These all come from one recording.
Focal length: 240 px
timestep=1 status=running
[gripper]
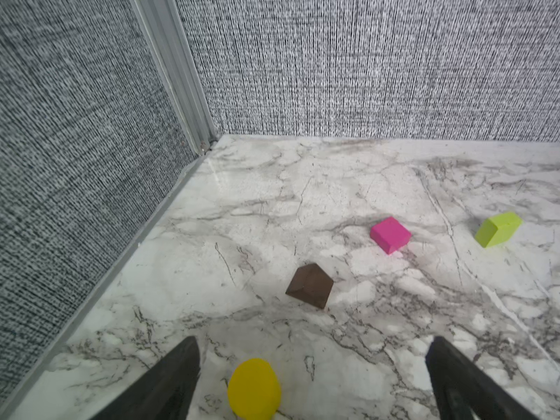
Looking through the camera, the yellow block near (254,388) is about 148 mm away.
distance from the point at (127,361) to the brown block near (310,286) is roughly 157 mm
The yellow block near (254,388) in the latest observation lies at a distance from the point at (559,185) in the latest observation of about 423 mm.
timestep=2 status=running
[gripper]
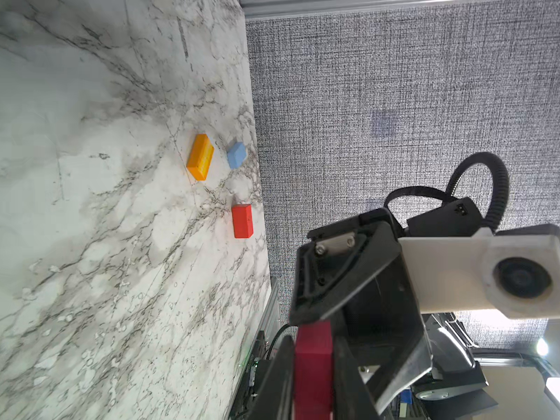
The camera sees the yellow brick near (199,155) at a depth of 344 mm.
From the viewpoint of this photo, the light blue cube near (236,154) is 470 mm away.
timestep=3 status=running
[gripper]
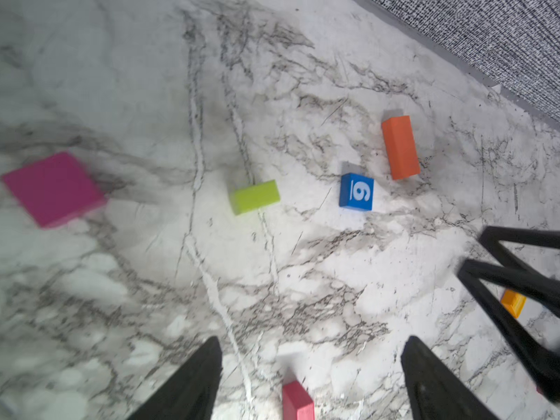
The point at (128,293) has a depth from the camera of 166 mm.
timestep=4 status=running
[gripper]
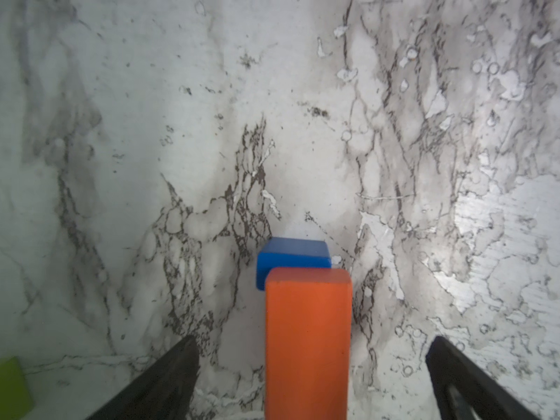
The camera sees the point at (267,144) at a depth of 121 mm.
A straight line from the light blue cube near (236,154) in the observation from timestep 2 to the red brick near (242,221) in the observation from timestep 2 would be 119 mm long.
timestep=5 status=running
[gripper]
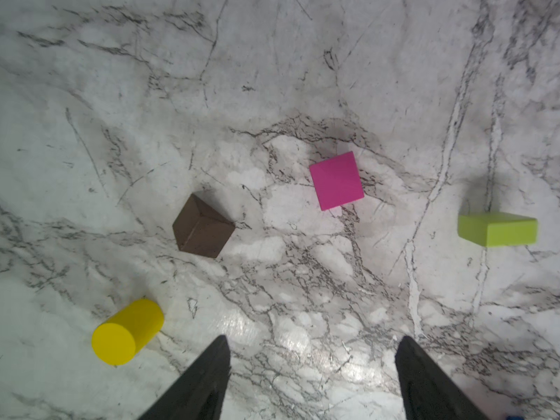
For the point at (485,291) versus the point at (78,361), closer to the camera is the point at (485,291).
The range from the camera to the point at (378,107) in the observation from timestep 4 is 111 mm.
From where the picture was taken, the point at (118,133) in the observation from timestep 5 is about 185 mm away.
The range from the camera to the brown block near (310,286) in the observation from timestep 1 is 204 mm.
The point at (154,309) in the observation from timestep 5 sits 195 mm from the camera.
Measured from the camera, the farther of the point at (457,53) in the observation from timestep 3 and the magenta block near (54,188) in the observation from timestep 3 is the point at (457,53) in the observation from timestep 3.
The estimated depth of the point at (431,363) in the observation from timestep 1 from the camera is 70 mm.
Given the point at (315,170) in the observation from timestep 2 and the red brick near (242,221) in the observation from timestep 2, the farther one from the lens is the point at (315,170) in the observation from timestep 2.
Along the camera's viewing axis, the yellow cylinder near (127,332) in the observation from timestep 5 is 170 mm out.
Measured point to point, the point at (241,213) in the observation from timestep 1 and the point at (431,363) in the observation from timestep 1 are 257 mm apart.
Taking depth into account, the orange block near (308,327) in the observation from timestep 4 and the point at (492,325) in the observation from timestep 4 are 112 mm apart.
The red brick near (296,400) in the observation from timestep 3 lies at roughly 177 mm from the camera.
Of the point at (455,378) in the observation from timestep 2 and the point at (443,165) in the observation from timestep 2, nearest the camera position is the point at (455,378) in the observation from timestep 2.
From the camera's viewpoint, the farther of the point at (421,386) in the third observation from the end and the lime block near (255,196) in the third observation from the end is the lime block near (255,196) in the third observation from the end.
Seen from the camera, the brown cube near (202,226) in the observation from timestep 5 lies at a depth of 166 mm.
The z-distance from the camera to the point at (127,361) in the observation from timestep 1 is 205 mm.
